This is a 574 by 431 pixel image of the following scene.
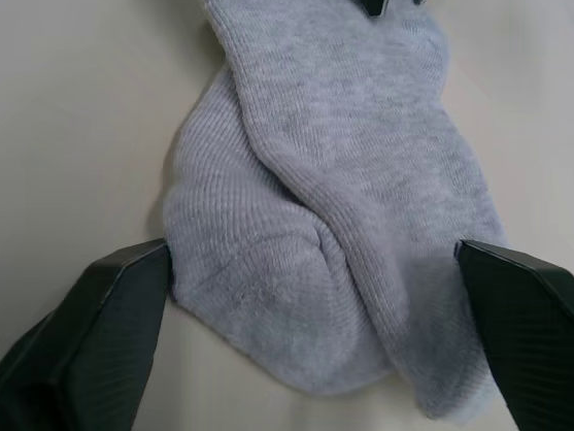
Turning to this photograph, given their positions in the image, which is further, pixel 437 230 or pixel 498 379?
pixel 437 230

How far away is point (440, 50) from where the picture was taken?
6.18 inches

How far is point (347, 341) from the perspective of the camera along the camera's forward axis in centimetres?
8.7

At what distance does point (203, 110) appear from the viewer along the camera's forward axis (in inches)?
4.24

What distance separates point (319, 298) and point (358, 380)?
0.076ft

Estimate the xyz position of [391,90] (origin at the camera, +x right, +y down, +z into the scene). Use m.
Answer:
(0.034, -0.041, 0.130)

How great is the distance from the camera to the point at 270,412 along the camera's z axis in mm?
92

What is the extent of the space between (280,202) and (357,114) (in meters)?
0.043

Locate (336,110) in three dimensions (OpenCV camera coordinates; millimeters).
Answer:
(14, -30, 117)

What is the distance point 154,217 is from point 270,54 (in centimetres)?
5.6

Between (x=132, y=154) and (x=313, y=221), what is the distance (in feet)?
0.164

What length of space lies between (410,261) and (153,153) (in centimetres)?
7.2

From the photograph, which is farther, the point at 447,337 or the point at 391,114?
the point at 391,114

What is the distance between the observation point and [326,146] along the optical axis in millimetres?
110

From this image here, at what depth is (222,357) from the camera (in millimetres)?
93

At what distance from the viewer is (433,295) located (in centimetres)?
9.4

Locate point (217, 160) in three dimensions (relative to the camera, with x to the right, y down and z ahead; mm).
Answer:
(-17, -14, 100)

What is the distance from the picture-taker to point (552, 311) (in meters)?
0.064

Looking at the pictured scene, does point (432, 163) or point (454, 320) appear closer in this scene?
point (454, 320)

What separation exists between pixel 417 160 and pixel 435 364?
0.197 feet

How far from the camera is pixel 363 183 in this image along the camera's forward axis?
0.109 metres
